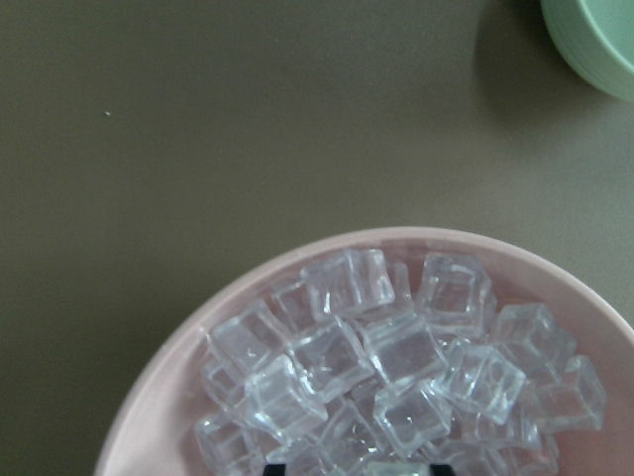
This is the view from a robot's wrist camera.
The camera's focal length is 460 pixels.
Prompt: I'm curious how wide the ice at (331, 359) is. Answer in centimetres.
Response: around 2.6 centimetres

